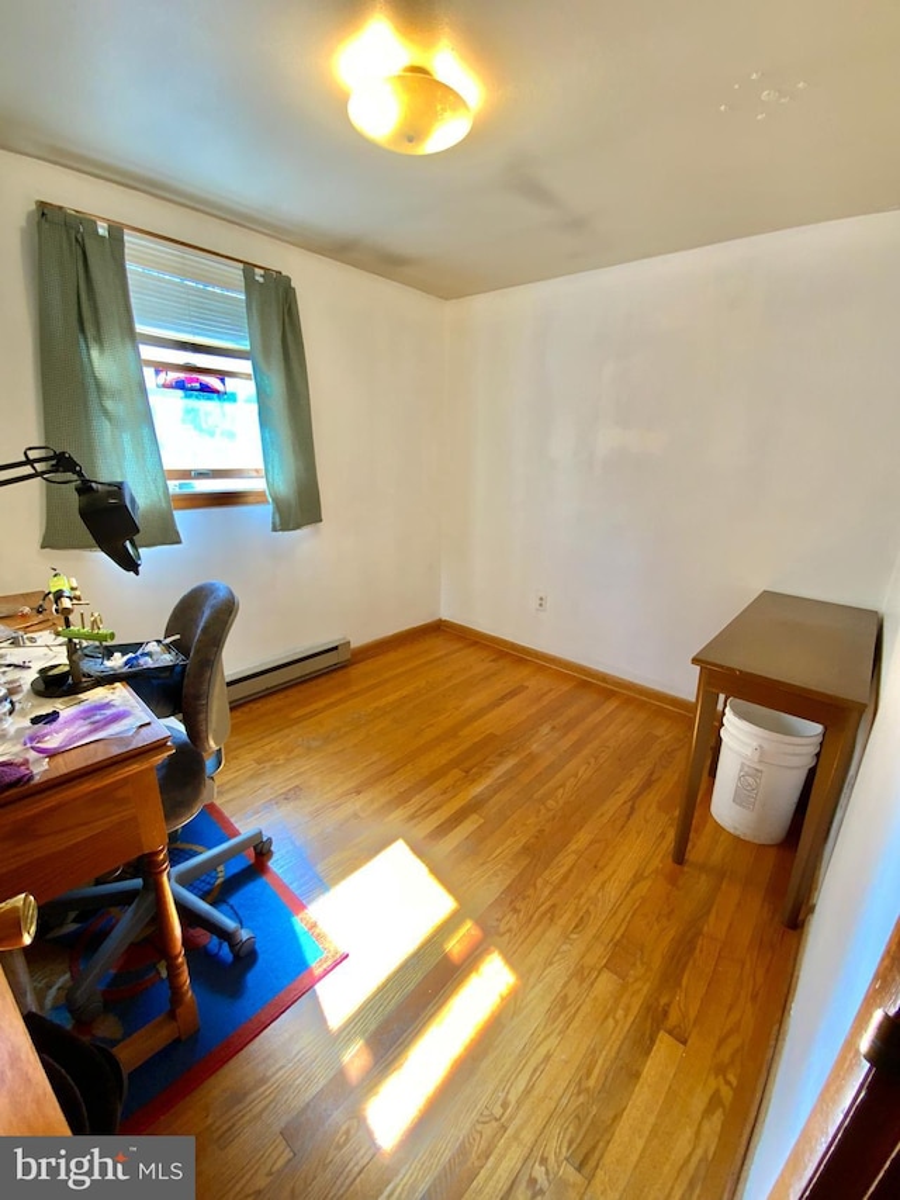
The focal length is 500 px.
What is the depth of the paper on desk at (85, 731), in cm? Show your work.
Edge pixels: (25, 746), (143, 714)
Real size: about 25.7 cm
Size in pixels = sqrt((143 - 25)^2 + (746 - 714)^2) = 122 px
Depth = focal length * real size / size in pixels = 500 * 25.7 / 122 = 105.3 cm
